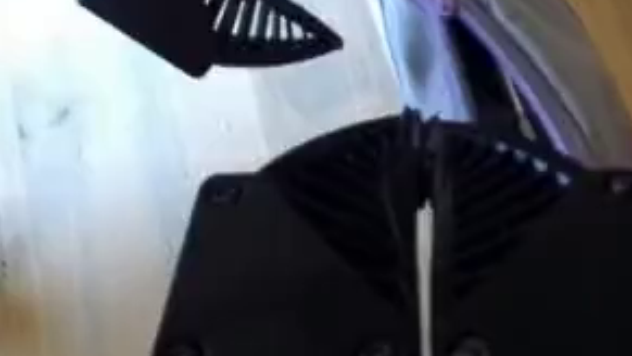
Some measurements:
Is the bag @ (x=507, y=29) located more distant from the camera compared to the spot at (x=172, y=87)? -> no
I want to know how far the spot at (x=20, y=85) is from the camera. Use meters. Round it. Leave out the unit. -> 0.46
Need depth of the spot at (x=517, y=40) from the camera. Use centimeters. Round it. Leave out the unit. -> 27
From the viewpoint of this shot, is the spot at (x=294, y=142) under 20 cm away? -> no
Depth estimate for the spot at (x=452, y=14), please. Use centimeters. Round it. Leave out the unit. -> 27
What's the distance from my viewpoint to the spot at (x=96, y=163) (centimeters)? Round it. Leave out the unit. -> 44
